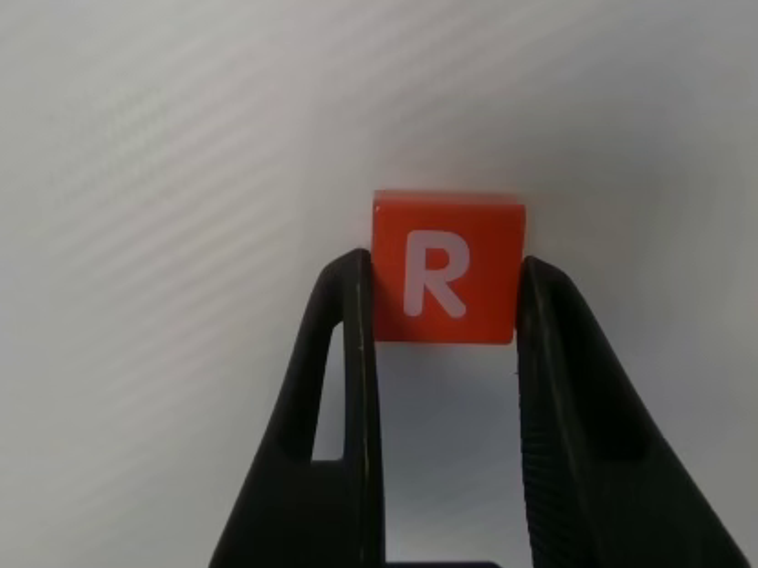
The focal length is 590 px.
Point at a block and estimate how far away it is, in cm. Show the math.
Pixel: (446, 234)
Opposite edges: (373, 265), (519, 270)
Size in the image = √((519 − 373)² + (270 − 265)²) = 146 px
Real size ≈ 2.9 cm
Distance from the camera = focal length × real size / size in the image = 590 × 2.9 / 146 = 11.7 cm
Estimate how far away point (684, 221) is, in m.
0.129
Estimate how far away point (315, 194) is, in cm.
12.6
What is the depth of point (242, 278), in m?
0.132
